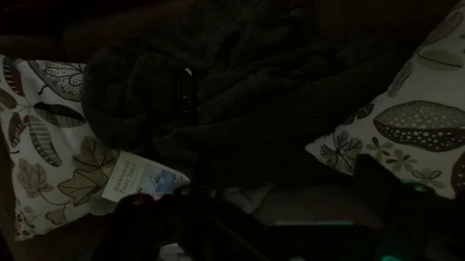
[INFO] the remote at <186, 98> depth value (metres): 0.679
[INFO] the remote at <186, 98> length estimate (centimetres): 14.9
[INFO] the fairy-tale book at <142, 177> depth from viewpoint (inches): 26.0
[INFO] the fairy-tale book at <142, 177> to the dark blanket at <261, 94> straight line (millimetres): 355
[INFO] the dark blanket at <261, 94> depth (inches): 24.1
